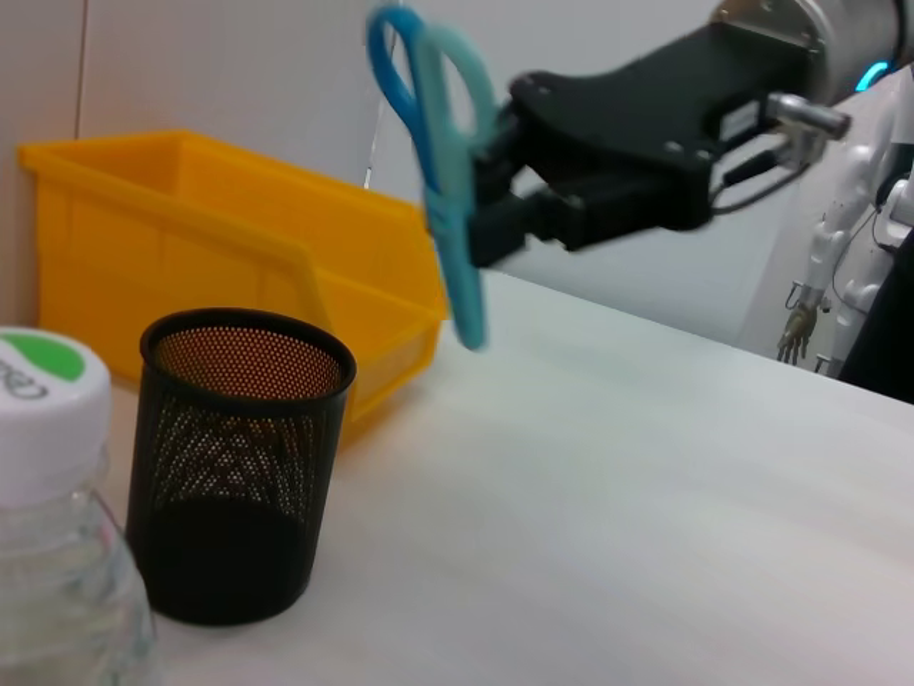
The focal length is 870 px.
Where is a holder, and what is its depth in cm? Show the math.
Pixel: (234, 472)
Opposite edges: (226, 625), (251, 310)
Apparent span = √((251 - 226)² + (625 - 310)²) = 316 px
True span ≈ 12.9 cm
Depth = focal length × true span / apparent span = 870 × 12.9 / 316 = 35.5 cm
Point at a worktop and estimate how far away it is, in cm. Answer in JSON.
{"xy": [643, 502], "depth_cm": 51.7}
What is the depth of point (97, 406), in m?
0.146
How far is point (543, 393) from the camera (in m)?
0.629
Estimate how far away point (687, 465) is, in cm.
57.6
